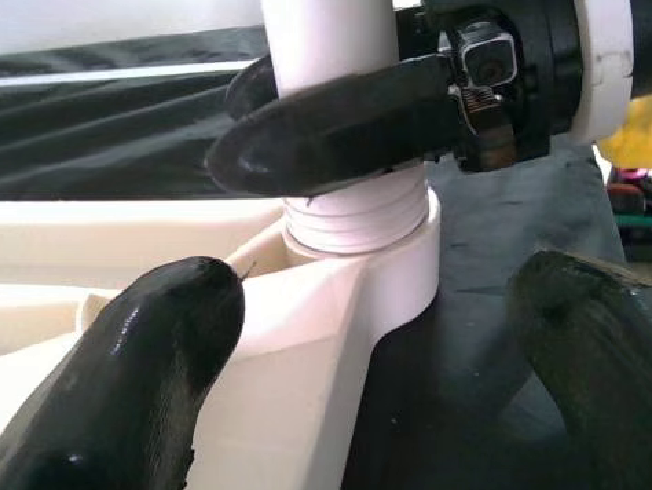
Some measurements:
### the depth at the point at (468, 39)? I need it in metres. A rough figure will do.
Approx. 0.13 m

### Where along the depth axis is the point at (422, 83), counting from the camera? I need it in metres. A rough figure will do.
Approx. 0.14 m

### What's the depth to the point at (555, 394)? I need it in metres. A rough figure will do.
Approx. 0.09 m

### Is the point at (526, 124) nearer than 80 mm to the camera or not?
No

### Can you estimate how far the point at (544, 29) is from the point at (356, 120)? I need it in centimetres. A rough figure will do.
Approx. 5 cm

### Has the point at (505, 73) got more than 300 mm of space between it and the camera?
No

